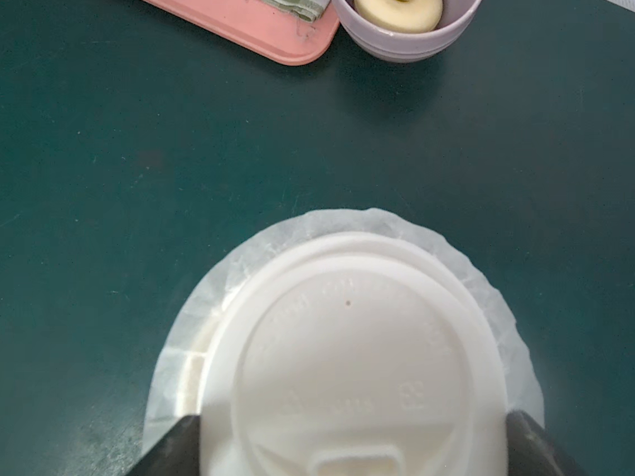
How far is the fingertip position from the lid located at [350, 362] in cm? Reply in plain English.
The distance from the fingertips to the lid located at [350, 362] is 1.9 cm.

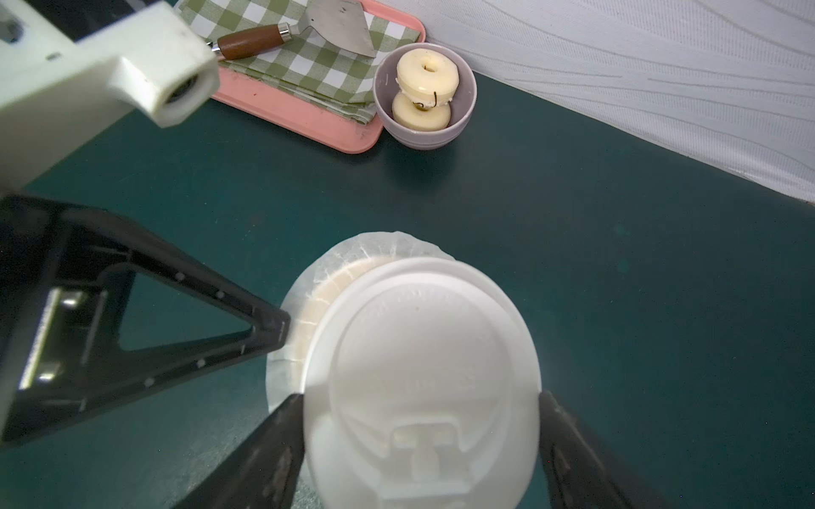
How far is the fingertip position from the white lid located at [418, 374] in cm? Reply in plain English.
The distance from the fingertips to the white lid located at [418, 374] is 1.2 cm.

